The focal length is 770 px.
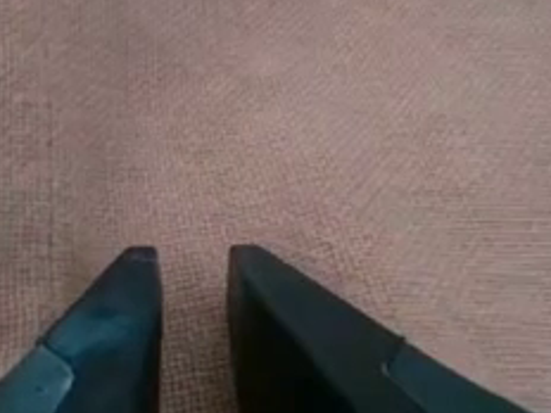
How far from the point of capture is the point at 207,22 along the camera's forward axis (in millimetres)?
149

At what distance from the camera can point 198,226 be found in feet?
0.414

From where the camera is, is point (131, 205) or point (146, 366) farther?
point (131, 205)

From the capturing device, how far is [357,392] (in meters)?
0.069

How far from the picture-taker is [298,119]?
14.1cm

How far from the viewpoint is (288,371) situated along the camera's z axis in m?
0.081

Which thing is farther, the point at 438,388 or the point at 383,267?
the point at 383,267

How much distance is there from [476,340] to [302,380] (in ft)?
0.180

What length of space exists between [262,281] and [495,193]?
61mm

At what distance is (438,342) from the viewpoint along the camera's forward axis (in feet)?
0.406

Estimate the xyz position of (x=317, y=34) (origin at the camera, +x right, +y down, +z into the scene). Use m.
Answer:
(0.008, -0.034, 0.153)

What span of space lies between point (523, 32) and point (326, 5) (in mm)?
39

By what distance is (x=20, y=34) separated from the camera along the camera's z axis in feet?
0.421

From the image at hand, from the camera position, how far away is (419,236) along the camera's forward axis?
5.22 inches

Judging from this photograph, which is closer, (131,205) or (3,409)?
(3,409)

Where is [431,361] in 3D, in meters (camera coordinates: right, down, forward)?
(0.014, 0.014, 0.076)

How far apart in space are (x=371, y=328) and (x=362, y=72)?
76mm

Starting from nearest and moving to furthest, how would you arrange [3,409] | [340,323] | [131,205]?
[3,409] → [340,323] → [131,205]

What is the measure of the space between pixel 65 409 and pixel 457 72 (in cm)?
11.3

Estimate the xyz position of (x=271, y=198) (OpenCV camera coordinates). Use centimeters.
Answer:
(-0.1, -0.1, 13.1)

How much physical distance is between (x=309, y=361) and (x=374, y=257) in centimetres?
5.6

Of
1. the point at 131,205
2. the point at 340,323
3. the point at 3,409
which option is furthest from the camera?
the point at 131,205

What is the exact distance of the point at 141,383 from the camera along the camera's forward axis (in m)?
0.071
